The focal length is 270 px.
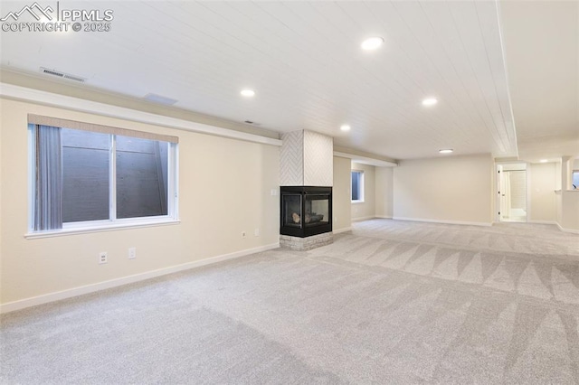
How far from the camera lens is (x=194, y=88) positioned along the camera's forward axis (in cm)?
314

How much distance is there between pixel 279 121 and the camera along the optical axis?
4633 millimetres

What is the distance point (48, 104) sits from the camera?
9.29ft

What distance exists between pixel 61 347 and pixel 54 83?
2653 millimetres

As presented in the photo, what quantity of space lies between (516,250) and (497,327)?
3826 millimetres

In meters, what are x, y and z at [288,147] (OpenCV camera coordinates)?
(-0.03, -0.91, 5.41)

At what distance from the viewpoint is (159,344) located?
208 centimetres

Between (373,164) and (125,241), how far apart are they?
8.39 meters

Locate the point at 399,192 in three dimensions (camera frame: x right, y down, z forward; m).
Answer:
(4.33, -0.02, 10.49)

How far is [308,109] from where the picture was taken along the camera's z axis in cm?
396

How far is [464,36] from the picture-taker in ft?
6.79

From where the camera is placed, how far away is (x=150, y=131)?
367 cm

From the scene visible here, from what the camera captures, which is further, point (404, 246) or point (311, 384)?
point (404, 246)

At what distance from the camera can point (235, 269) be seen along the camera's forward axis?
3.98 m

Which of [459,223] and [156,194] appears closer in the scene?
[156,194]

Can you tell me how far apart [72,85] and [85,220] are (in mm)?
1613

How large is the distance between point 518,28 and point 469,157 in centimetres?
866

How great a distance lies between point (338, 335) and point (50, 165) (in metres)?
3.46

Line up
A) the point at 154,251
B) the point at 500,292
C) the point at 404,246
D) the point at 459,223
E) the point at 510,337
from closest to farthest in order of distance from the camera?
the point at 510,337 → the point at 500,292 → the point at 154,251 → the point at 404,246 → the point at 459,223

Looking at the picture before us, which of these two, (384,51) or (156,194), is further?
(156,194)

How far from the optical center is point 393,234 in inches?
276

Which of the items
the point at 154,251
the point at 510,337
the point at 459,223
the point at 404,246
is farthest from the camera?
the point at 459,223

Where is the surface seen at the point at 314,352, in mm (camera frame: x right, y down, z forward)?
(185, 1187, 1981)
